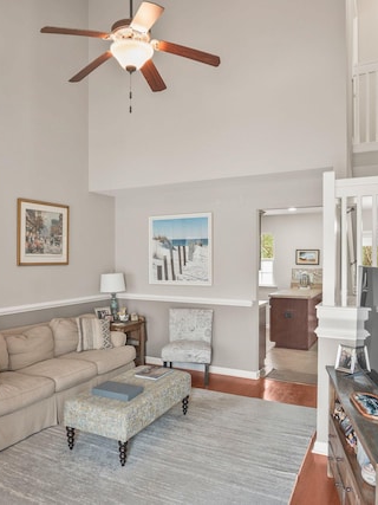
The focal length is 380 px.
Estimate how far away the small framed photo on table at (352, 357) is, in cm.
257.6
